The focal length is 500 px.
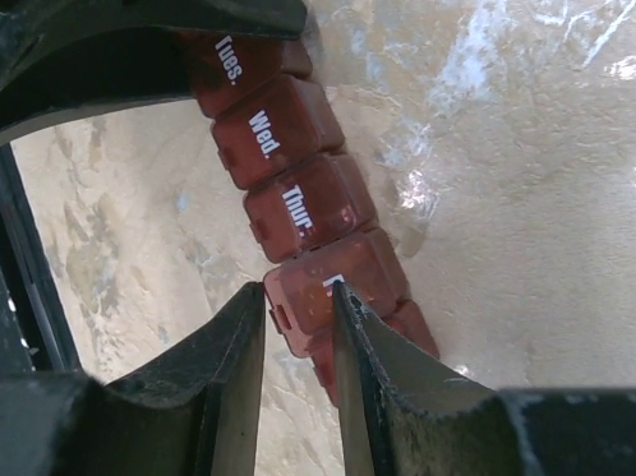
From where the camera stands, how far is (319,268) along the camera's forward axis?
167 mm

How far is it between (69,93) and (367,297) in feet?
0.356

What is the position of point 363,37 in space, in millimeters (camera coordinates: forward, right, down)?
(172, 16, -69)

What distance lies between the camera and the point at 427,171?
0.563 feet

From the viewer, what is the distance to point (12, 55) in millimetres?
72

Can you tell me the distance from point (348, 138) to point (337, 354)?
0.086 metres

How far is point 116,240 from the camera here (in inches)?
9.71

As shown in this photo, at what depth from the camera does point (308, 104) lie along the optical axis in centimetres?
16.3

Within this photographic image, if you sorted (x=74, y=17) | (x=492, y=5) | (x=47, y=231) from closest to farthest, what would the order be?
(x=74, y=17) → (x=492, y=5) → (x=47, y=231)

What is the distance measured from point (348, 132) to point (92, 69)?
0.086 meters

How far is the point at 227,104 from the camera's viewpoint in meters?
0.173

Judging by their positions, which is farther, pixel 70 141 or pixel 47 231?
pixel 47 231

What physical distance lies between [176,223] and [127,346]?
80 millimetres

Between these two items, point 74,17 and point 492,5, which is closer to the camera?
point 74,17

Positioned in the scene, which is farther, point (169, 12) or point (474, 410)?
point (169, 12)

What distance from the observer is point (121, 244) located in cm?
24.6

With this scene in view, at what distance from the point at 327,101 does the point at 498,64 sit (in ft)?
0.186

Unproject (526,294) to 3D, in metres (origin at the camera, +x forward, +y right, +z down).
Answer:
(0.166, 0.068, 0.018)

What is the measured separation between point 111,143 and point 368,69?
0.132 m

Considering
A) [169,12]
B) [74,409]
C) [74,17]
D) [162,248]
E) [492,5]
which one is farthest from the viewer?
[162,248]

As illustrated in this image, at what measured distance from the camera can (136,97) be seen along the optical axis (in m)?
0.161

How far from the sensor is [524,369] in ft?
0.560

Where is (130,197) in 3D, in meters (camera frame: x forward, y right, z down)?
(0.236, -0.089, -0.020)
